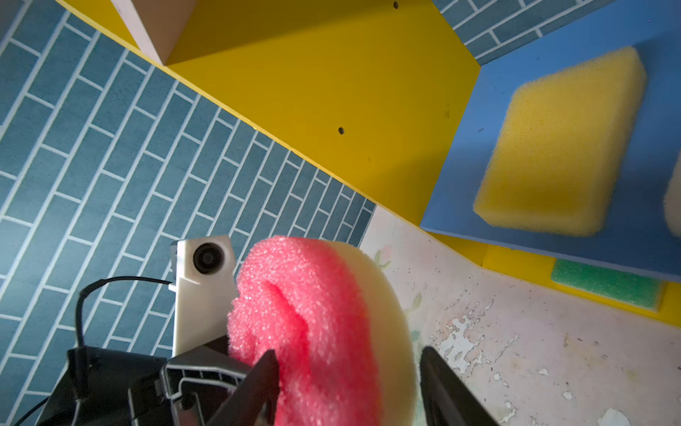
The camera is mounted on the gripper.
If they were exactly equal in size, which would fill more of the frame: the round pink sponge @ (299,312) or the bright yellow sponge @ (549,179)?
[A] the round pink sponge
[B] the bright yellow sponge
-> [A]
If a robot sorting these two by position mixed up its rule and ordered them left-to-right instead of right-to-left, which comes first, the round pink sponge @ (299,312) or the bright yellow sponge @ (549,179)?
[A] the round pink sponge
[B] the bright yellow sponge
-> [A]
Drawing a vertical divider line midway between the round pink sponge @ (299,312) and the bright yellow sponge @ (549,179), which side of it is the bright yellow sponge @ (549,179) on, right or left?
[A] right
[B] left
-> [A]
